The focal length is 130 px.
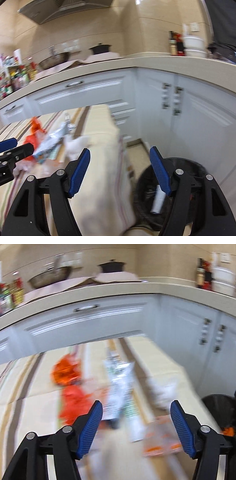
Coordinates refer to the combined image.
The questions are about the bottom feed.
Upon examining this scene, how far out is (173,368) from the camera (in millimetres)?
291

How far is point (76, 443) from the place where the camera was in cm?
6.6

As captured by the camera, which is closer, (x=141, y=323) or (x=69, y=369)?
(x=69, y=369)

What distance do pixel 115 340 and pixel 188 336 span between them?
371mm

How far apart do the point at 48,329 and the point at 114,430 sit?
0.599m

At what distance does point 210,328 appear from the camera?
0.427 meters

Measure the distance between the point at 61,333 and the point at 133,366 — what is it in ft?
1.574

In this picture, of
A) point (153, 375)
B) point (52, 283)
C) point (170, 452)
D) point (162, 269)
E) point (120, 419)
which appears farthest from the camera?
point (162, 269)

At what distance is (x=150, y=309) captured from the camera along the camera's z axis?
72.0 centimetres

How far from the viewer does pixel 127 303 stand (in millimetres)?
657

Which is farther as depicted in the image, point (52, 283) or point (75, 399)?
point (52, 283)

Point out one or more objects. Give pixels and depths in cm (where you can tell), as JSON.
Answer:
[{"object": "striped desk", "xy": [17, 403]}, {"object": "orange wrapper", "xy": [67, 373], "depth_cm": 24.5}, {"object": "white-green packet", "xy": [119, 381], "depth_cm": 22.5}]

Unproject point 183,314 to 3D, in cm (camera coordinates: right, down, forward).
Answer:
(30.7, -23.4, 55.8)

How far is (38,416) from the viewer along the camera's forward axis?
208 mm

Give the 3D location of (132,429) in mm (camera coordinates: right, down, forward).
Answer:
(18, 98, 176)

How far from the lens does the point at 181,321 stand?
59.5 cm

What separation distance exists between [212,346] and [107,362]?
0.430m

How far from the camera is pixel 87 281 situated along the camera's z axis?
583 millimetres
